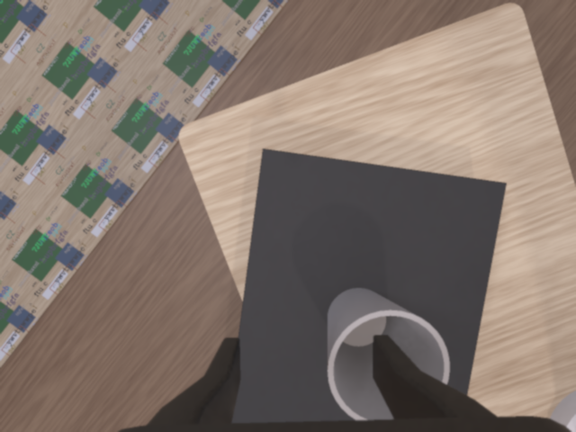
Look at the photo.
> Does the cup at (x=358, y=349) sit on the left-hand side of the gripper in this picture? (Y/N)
N
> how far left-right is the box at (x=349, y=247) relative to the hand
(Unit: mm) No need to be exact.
42 to the right
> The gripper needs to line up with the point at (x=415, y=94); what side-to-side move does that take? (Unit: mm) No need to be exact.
105 to the right
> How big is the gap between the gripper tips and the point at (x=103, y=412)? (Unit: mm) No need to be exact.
276
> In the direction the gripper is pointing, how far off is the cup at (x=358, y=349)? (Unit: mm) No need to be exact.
118
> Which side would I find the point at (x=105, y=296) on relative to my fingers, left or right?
left
